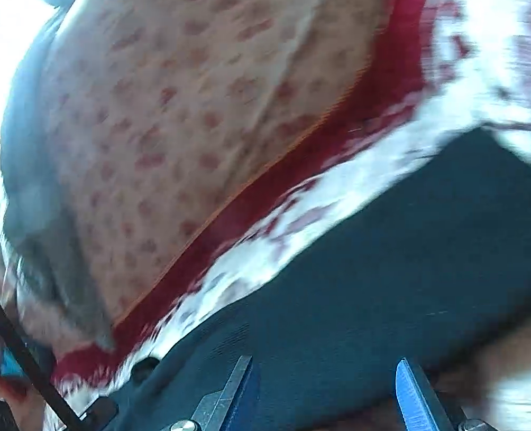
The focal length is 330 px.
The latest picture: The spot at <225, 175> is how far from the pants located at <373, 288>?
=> 35.6 cm.
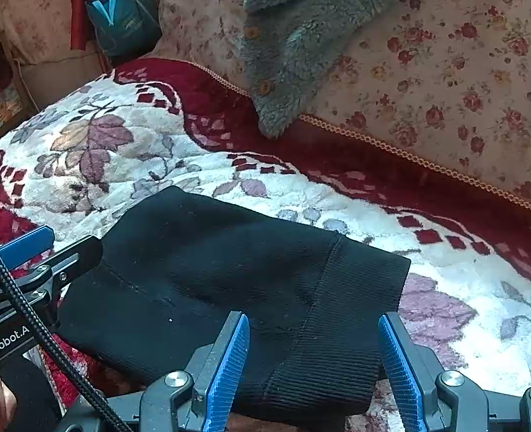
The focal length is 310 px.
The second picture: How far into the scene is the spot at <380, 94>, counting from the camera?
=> 38.5 cm.
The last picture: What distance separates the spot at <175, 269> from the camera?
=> 21.4 cm.
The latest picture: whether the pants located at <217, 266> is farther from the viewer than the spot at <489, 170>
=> No.
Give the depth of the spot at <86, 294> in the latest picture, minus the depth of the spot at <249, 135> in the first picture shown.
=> -24.7 cm.
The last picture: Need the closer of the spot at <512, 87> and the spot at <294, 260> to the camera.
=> The spot at <294, 260>.
